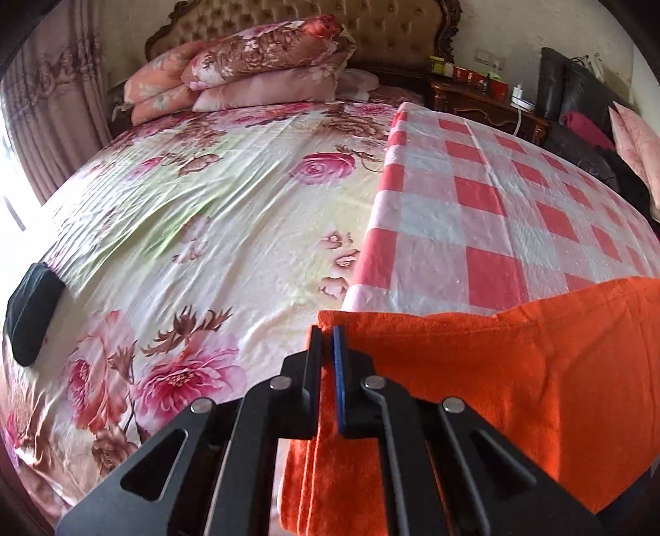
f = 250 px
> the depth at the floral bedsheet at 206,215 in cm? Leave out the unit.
39.5
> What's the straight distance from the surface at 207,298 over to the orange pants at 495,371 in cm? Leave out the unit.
31.2
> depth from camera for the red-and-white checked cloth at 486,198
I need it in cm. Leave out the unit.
21.6
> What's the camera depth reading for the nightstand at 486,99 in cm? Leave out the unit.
67.8
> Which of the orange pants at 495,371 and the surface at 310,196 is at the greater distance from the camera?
surface at 310,196
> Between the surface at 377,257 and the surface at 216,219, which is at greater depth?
surface at 216,219
